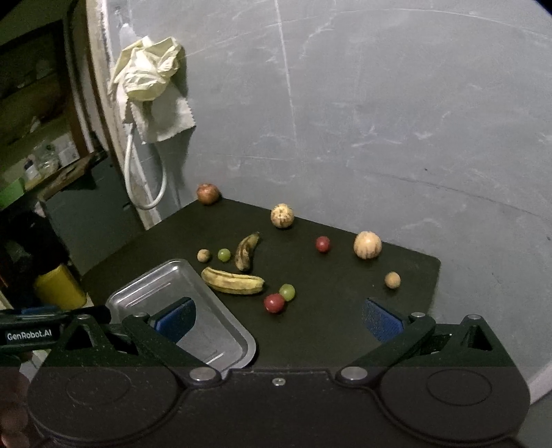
* **dist the grey marble wall at (379, 120) to the red fruit at (274, 302):** 35.1 cm
* **depth gap the yellow container at (59, 286) vs pixel (140, 345):** 119.0 cm
* **estimated depth of the red fruit at (274, 302):** 38.9 cm
* **true distance the yellow container at (59, 286) to pixel (225, 332):** 167.3 cm
* **pixel (362, 362) camera depth:** 6.1 cm
* **measured depth of the grey marble wall at (379, 120):** 38.9 cm
* **estimated depth of pixel (171, 325):** 9.9 cm
* **depth of pixel (225, 332):** 37.8 cm
